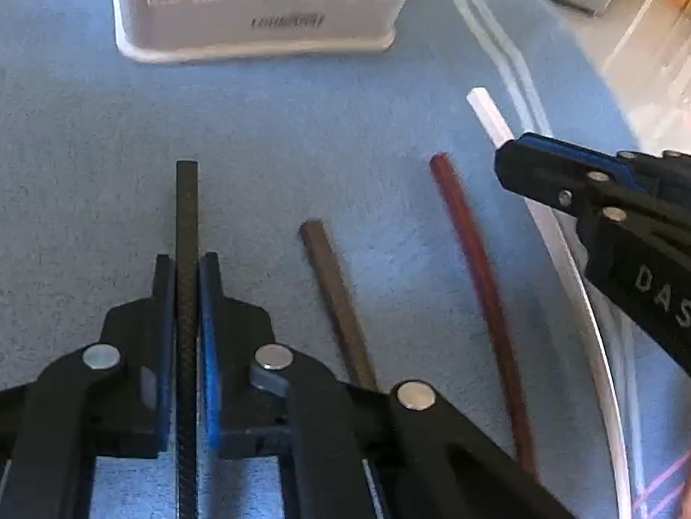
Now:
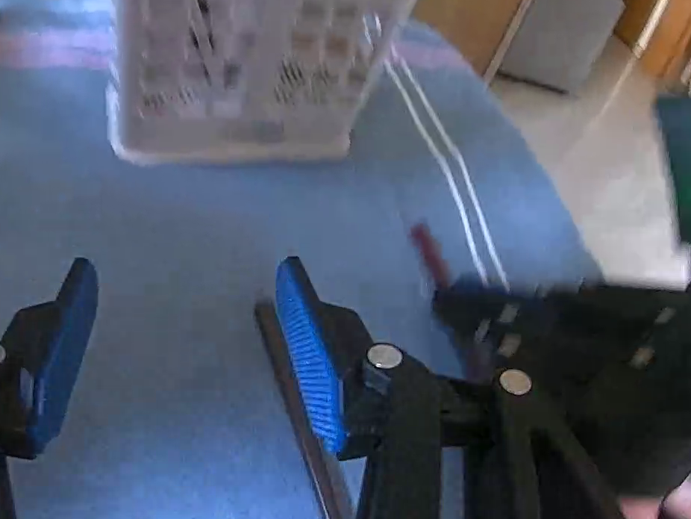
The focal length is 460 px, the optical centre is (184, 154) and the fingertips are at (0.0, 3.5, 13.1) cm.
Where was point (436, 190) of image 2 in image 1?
[495, 89]
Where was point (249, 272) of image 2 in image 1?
[291, 185]
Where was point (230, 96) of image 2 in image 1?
out of view
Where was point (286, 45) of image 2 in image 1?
out of view
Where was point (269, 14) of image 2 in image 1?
out of view
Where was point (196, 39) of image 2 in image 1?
out of view
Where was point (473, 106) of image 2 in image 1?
[524, 3]
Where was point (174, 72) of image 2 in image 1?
out of view
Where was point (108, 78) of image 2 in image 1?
out of view
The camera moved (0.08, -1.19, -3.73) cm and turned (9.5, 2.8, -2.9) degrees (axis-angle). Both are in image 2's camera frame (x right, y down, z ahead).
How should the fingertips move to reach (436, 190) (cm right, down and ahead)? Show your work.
Same point in image 1: (495, 89)
Lens distortion: too large to triangulate
Depth ≈ 23.5 cm
Right of the camera ≈ 14.5 cm
Down from the camera ≈ 2.1 cm
Offset = (right, down, depth) - fingertips = (14.5, 2.1, 23.5) - (0.0, 3.5, 13.1) = (14.5, -1.4, 10.4) cm
Would the fingertips close on that exact spot? no
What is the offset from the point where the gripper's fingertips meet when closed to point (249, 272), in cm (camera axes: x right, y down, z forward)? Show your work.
Same point in image 1: (291, 185)
Lens distortion: small
With the camera's turn undone = (291, 185) rotated by (-9.5, -2.8, 2.9) degrees = (266, 267)
Disparity in x = 266 - 249 = 17 px
Pixels from centre = 266 - 184 = 82 px
Depth = (focal length * move right - pixels from centre * move ahead) / disparity = (460 * 0.08 - 82 * (-3.73)) / 17 = (36.8 - (-305.86)) / 17 = 342.66 / 17 = 20.2 cm
Right of the camera ≈ 3.0 cm
Down from the camera ≈ 5.3 cm
Offset = (right, down, depth) - fingertips = (3.0, 5.3, 20.2) - (0.0, 3.5, 13.1) = (3.0, 1.8, 7.1) cm
Would the fingertips close on that exact spot? no
